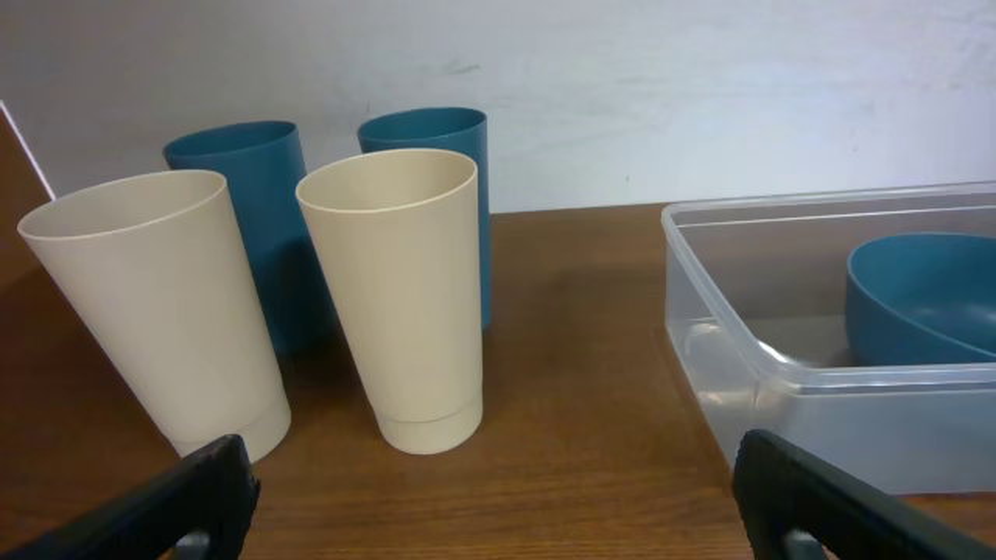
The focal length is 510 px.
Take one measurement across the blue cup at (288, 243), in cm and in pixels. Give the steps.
True size ≈ 17.2 cm
Edges: (222, 127), (334, 323)
Size in pixels = sqrt((334 - 222)^2 + (323 - 127)^2) = 226 px
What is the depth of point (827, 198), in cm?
35.0
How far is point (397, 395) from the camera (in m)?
0.28
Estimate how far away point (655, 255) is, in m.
0.51
